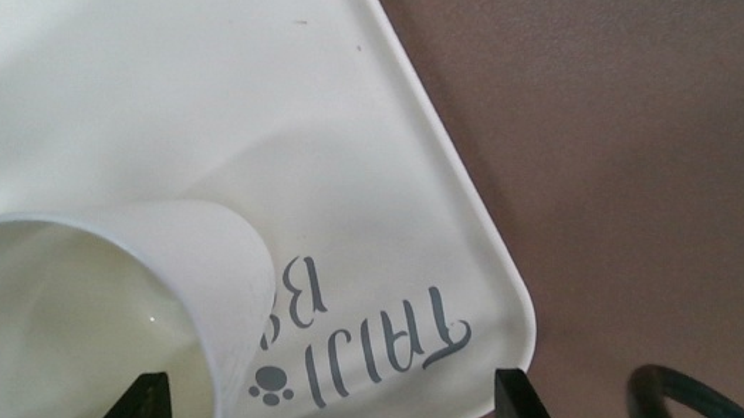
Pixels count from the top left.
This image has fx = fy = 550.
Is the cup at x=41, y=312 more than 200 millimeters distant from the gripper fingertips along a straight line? no
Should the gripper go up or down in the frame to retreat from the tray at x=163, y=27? down
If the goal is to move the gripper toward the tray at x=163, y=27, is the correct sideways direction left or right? left
